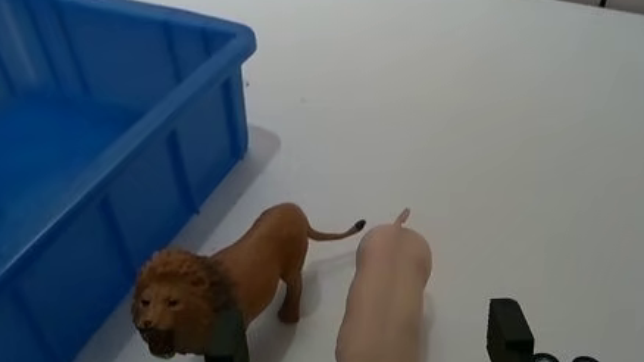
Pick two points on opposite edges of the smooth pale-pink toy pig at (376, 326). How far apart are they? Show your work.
Real size ≈ 2.8 cm
Edges: (344, 318), (420, 337)
Size in pixels = √((420 − 344)² + (337 − 318)²) = 78 px
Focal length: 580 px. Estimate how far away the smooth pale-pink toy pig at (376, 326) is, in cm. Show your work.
Depth = focal length × real size / size in pixels = 580 × 2.8 / 78 = 20.8 cm
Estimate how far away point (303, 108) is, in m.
0.37
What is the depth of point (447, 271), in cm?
27.2
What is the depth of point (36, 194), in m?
0.30
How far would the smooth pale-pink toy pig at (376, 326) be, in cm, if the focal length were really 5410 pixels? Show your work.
Depth = focal length × real size / size in pixels = 5410 × 2.8 / 78 = 194.2 cm
